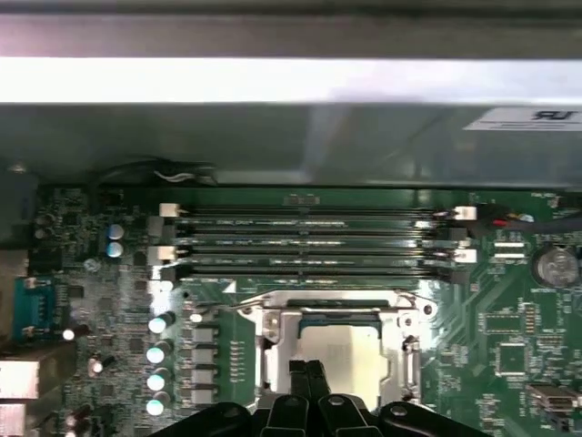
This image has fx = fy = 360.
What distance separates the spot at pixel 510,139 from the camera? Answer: Approx. 10.1 centimetres
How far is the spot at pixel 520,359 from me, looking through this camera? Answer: Approx. 18.7 centimetres
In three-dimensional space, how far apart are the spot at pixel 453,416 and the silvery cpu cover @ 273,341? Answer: Approx. 10.2 centimetres
